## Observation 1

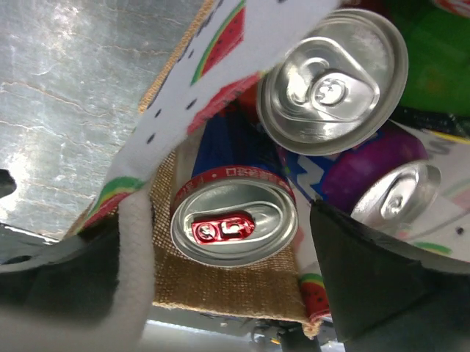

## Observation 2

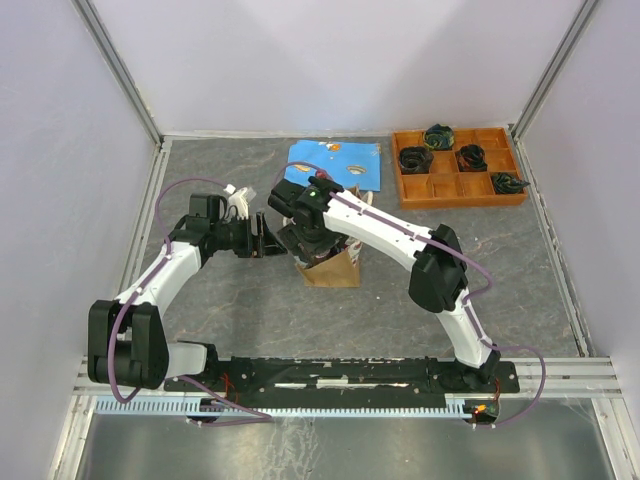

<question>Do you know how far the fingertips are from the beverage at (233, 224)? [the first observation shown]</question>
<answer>roughly 37mm</answer>
